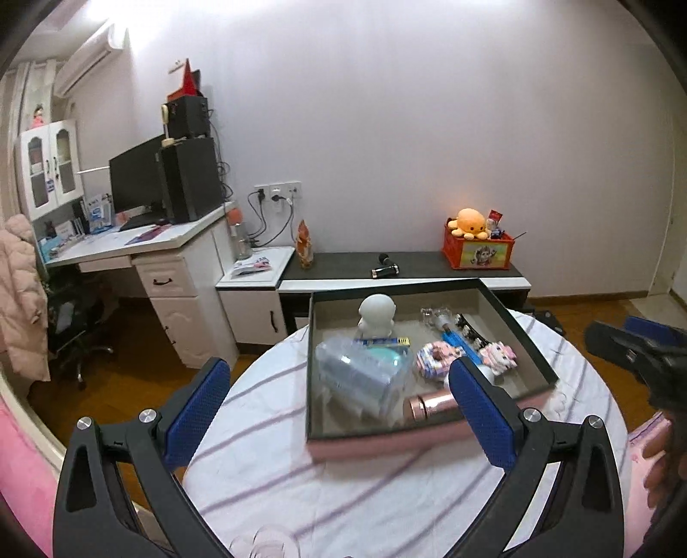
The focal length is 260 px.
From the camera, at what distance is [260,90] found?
3.269 ft

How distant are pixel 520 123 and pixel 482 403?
153.9cm

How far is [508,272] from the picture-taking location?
3.641 ft

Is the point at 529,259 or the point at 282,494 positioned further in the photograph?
the point at 529,259

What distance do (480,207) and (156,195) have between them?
1725mm

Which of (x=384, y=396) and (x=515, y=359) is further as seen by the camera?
(x=515, y=359)

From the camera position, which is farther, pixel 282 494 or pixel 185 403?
pixel 282 494

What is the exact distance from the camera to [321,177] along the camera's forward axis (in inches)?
47.87

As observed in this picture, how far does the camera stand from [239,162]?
1.193 meters

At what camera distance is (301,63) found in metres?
0.924

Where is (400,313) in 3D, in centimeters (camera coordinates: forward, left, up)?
(40.9, -10.1, -4.8)

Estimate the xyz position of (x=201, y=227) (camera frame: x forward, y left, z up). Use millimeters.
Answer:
(994, 572, 232)

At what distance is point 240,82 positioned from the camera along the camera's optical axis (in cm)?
97.0

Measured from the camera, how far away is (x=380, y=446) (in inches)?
8.17

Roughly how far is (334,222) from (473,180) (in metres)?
0.761

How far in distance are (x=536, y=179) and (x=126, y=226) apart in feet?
7.773

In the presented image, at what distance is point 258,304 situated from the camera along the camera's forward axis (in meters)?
1.147

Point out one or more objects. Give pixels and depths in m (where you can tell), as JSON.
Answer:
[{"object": "clear glass bottle", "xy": [434, 316]}, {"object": "low dark cabinet", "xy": [408, 266], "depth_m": 1.213}, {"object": "white desk", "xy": [150, 257], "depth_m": 0.875}, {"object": "orange toy box", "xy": [477, 249], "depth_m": 1.106}, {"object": "rose-gold cylinder", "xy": [431, 404], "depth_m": 0.224}, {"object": "clear plastic container", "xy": [352, 378]}]
